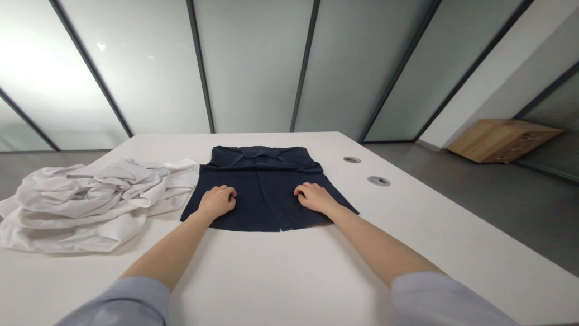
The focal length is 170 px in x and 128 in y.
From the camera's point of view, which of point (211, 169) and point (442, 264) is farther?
point (211, 169)

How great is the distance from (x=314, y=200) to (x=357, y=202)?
0.539 feet

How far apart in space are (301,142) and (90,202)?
845mm

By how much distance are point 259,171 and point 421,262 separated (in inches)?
18.44

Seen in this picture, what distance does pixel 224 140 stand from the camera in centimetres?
85.7

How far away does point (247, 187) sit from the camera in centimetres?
52.8

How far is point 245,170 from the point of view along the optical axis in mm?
611

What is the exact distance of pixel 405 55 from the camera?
196.1 centimetres

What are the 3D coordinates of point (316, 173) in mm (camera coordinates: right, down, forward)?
(93, 49, 664)

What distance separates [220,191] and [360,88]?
2159mm

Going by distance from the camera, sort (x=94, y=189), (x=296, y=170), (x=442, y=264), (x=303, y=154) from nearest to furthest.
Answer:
(x=94, y=189)
(x=442, y=264)
(x=296, y=170)
(x=303, y=154)

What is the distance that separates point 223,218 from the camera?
404 mm

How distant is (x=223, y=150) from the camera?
0.75 meters

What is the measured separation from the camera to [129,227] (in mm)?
308

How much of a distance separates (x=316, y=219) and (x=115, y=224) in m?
0.47

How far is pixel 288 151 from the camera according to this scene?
2.643 feet

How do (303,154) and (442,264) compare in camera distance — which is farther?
(303,154)

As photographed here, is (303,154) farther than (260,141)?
No

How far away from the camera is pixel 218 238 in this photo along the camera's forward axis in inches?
14.08

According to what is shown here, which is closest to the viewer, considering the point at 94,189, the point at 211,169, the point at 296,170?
the point at 94,189

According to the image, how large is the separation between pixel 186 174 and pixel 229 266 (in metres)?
0.39

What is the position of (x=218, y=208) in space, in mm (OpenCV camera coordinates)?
(-168, 143, 383)

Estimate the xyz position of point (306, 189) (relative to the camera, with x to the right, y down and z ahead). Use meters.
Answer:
(0.044, 0.096, 0.498)
